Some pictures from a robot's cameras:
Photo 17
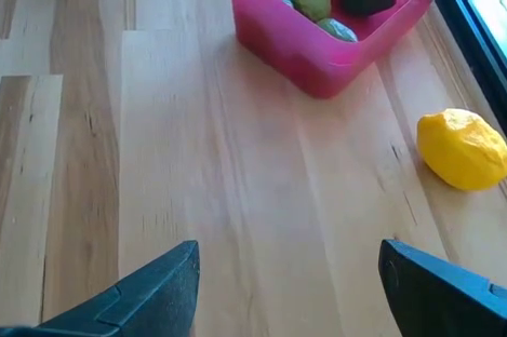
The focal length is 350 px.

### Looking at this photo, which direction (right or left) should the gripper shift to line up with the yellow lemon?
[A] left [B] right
B

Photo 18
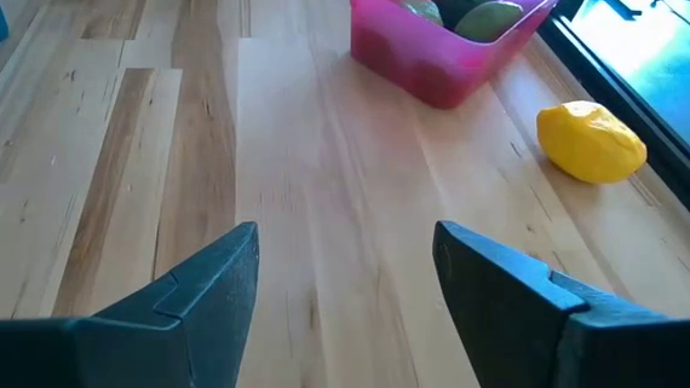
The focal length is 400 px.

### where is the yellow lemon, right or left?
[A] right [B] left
A

